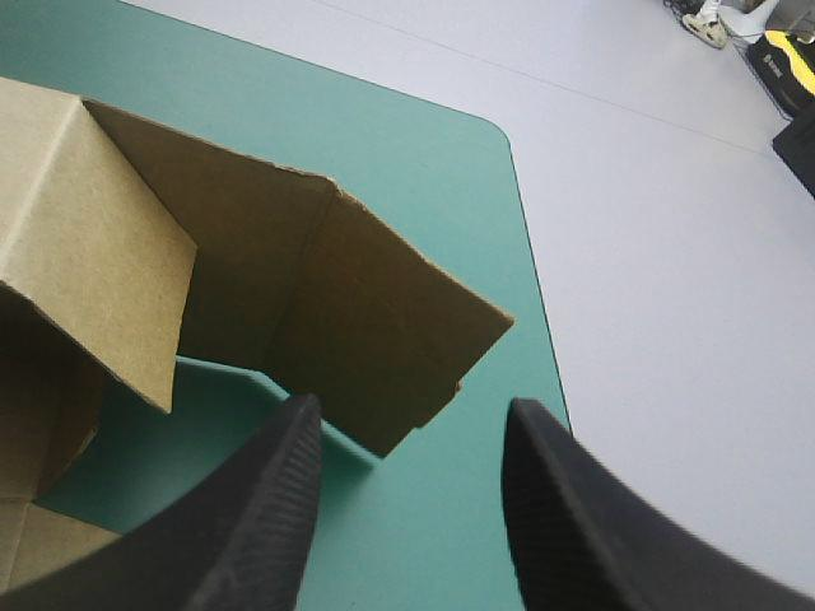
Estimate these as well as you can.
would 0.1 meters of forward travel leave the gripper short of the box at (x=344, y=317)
Yes.
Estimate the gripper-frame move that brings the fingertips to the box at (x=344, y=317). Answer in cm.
3.3 centimeters to the left, then 5.7 centimeters down, then 18.3 centimeters forward.
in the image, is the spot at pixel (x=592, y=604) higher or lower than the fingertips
Lower.
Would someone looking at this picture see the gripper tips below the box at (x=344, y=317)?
Yes.
